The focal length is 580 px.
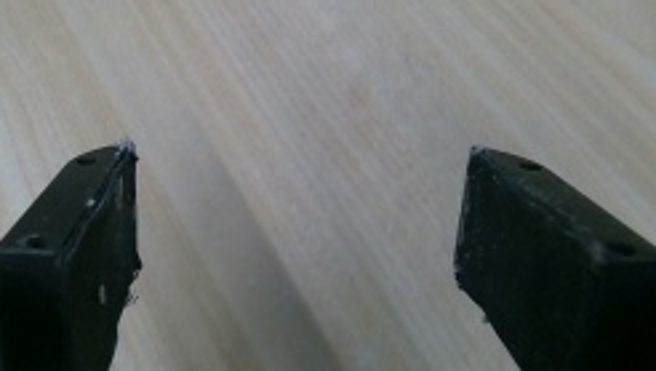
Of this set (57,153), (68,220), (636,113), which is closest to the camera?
(68,220)

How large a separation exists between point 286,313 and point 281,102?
52 millimetres

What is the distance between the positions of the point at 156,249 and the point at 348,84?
0.064 meters

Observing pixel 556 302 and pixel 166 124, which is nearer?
pixel 556 302

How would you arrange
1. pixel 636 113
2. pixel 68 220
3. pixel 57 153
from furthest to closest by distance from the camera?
1. pixel 636 113
2. pixel 57 153
3. pixel 68 220

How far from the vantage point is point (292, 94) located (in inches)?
5.84

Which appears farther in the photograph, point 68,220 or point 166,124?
point 166,124

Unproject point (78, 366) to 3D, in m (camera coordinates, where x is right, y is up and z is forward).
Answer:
(-0.031, -0.022, 0.069)

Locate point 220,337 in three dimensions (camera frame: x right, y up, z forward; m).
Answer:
(-0.025, -0.034, 0.132)

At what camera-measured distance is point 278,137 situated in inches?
5.72

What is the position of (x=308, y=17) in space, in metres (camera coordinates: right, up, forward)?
(-0.006, 0.045, 0.154)

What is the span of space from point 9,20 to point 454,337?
0.139m

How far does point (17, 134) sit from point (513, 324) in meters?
0.119

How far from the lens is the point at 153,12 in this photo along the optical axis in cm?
14.9

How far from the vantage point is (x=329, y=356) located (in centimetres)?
13.4

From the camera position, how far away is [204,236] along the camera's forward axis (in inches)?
5.40

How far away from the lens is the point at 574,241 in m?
0.076

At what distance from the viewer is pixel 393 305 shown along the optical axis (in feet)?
0.456

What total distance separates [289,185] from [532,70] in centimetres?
7.1

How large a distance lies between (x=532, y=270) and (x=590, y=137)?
84 millimetres

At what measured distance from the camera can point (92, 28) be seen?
14.6cm

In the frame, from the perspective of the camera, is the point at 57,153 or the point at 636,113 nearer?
the point at 57,153

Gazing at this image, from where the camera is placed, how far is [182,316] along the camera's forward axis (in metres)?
0.132
